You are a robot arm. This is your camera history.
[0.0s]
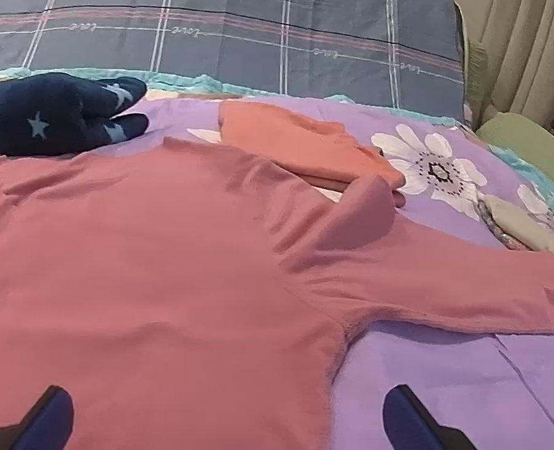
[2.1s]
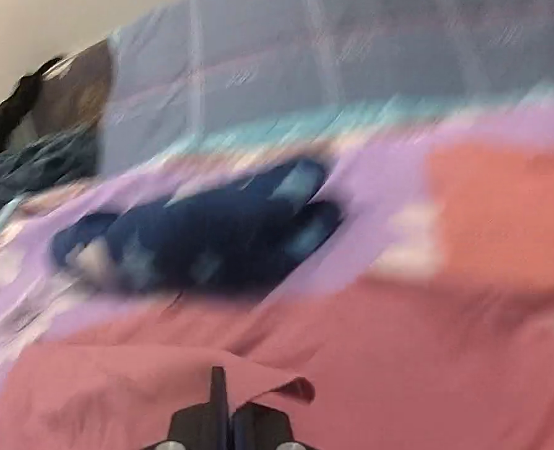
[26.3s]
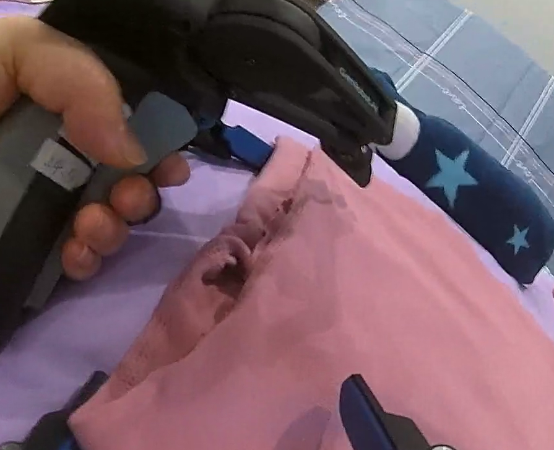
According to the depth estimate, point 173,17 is 91 mm from the camera.
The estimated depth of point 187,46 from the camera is 104 mm.
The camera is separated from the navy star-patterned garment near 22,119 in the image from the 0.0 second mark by 310 mm.
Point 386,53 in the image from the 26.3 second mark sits 849 mm from the camera.
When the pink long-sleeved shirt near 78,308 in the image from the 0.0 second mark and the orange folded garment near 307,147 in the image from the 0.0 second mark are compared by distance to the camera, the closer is the pink long-sleeved shirt.
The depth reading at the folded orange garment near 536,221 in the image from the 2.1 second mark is 253 mm.
